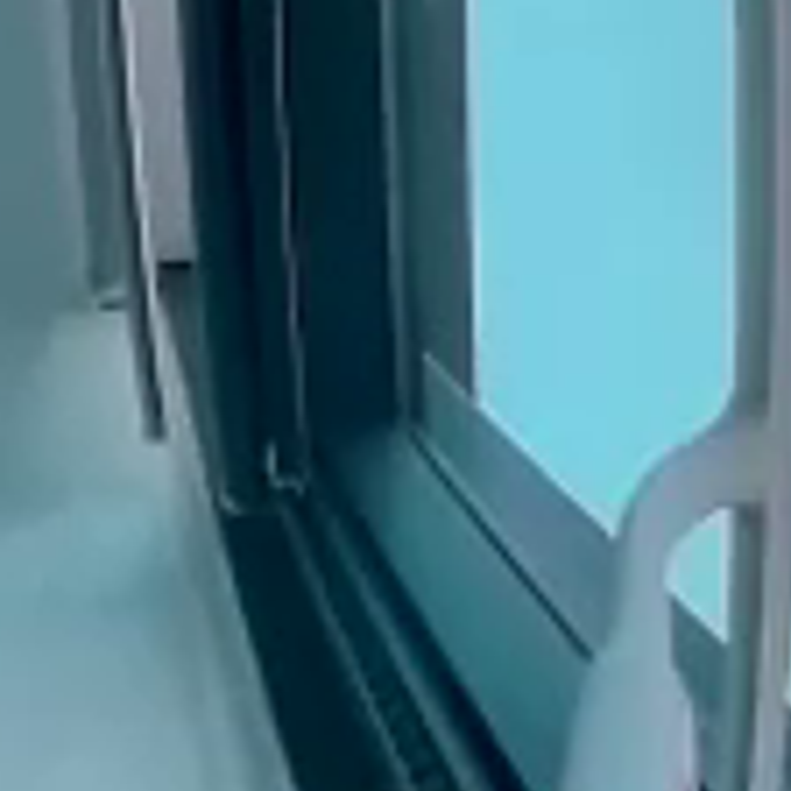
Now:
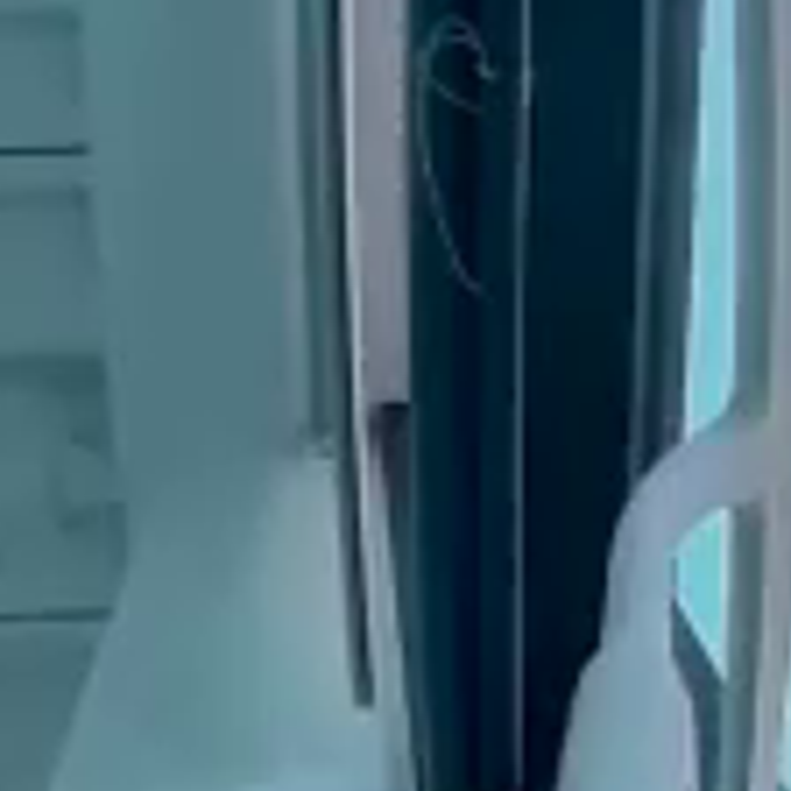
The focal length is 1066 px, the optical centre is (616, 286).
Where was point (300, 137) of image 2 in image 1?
[68, 1]
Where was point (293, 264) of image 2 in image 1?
[65, 129]
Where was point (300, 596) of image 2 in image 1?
[86, 400]
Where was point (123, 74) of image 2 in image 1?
out of view
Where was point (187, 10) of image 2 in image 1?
out of view
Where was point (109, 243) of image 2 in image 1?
out of view
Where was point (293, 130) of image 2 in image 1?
out of view
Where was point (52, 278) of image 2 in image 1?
out of view
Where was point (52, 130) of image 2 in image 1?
out of view
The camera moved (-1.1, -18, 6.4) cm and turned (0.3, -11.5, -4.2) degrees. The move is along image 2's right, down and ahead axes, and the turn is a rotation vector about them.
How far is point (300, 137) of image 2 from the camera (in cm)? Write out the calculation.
Same point in image 1: (68, 1)
Lens distortion: too large to triangulate
Depth by eye ≈ 110.0 cm
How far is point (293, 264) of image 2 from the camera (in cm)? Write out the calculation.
Same point in image 1: (65, 129)
Lens distortion: too large to triangulate
Depth by eye ≈ 114.2 cm
